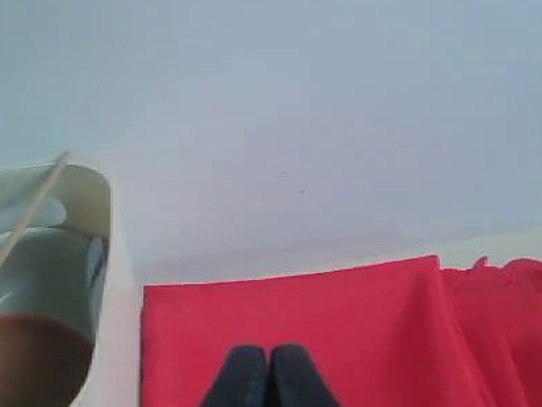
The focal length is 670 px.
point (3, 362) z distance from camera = 414 millimetres
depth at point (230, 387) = 99 millimetres
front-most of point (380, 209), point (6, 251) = Point (6, 251)
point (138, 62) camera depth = 451 millimetres
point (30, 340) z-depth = 430 millimetres
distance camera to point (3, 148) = 474 millimetres
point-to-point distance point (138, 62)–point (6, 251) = 155 millimetres
